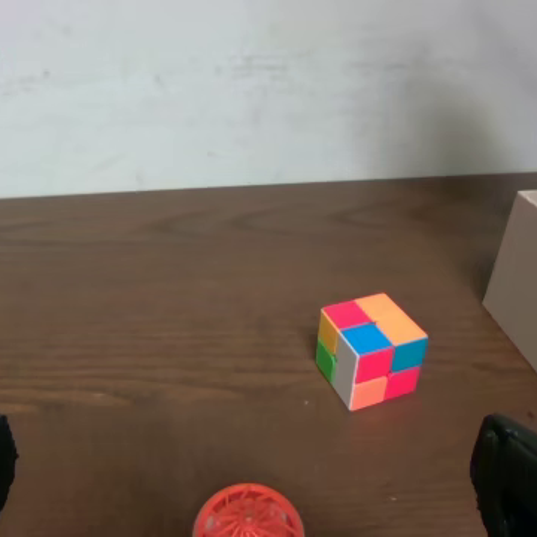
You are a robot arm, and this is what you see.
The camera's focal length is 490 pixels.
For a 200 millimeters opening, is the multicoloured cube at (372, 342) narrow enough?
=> Yes.
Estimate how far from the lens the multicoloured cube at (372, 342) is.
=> 291 millimeters.
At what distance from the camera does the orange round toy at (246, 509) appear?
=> 231 millimeters.
